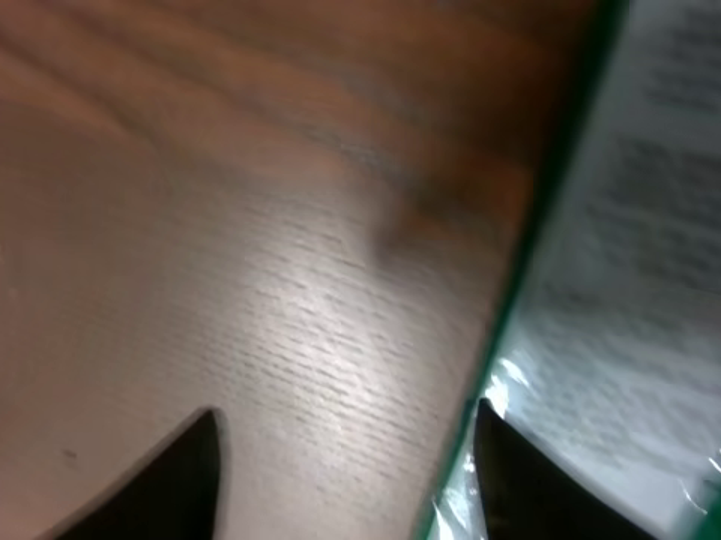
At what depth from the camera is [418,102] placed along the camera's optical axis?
0.115 meters

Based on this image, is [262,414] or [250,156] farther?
[262,414]

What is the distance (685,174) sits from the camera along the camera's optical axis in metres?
0.107

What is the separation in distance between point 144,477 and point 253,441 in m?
0.100

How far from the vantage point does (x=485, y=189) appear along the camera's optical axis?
0.387 ft

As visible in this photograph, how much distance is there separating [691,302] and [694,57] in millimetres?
53

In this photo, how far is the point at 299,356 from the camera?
0.145 metres

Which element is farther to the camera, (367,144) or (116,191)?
(116,191)

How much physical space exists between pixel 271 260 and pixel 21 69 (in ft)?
0.309

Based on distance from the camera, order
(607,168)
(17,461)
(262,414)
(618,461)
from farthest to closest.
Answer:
1. (17,461)
2. (262,414)
3. (618,461)
4. (607,168)

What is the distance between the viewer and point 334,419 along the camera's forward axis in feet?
0.490

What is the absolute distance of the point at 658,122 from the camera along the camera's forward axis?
10.5cm

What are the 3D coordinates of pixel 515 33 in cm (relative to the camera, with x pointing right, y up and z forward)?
(3.3, 5.1, 10.6)

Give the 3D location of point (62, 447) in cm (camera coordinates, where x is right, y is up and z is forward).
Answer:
(-11.9, -7.1, 18.7)

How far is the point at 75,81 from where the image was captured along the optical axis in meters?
0.135

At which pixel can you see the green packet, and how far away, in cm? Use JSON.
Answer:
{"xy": [679, 270], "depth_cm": 11.3}

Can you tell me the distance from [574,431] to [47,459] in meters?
0.197

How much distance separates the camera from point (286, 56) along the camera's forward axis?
0.119 m
